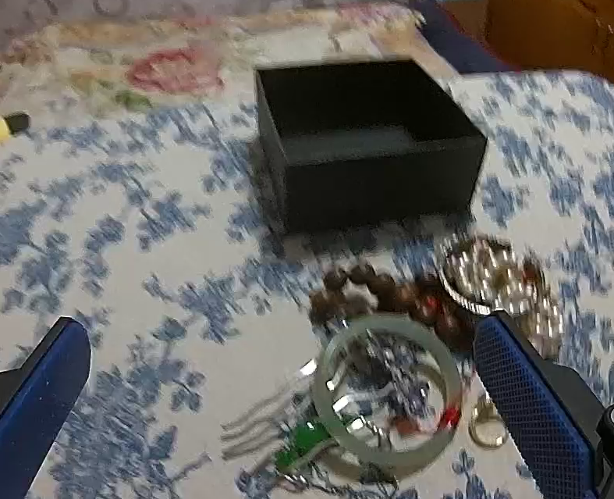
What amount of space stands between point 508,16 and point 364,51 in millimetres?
929

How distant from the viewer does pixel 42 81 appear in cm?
101.1

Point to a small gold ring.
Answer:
(486,429)

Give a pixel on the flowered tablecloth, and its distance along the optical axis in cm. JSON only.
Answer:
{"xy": [127, 245], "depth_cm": 28.5}

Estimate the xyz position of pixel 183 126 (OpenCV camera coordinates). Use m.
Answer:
(-0.103, -0.101, 0.383)

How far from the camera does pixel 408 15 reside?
54.38 inches

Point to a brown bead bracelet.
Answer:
[366, 296]

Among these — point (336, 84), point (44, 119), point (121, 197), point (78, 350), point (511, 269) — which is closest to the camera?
point (78, 350)

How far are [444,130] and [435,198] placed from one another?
0.060 meters

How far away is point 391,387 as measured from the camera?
223mm

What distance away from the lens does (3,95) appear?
0.942 meters

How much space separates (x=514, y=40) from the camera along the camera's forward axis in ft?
5.524

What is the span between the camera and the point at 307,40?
1244 mm

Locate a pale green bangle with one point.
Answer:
(389, 397)

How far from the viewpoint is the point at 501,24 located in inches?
68.34

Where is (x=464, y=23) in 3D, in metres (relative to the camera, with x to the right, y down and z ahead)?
(0.675, -0.921, 1.775)

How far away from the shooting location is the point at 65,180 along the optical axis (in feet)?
1.081

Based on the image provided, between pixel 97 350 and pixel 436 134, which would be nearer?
pixel 97 350

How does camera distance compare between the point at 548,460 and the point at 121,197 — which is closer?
the point at 548,460

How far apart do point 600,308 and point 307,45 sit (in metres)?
1.144

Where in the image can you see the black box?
(366, 144)

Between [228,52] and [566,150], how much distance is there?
3.353ft
